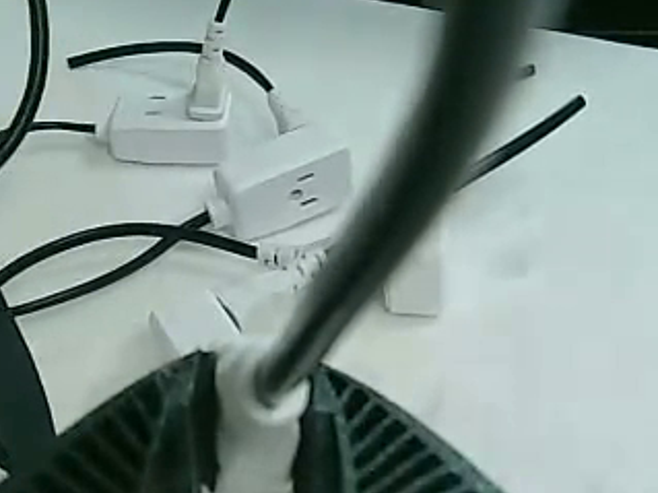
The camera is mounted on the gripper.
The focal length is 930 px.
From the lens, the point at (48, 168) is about 378 millimetres away.
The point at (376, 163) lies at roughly 380 millimetres from the camera.
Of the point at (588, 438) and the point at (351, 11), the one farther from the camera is the point at (351, 11).
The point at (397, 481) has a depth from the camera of 108 millimetres.
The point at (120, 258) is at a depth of 337 millimetres.
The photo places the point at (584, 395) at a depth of 291 millimetres.
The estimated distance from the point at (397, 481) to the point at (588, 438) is 187 millimetres.
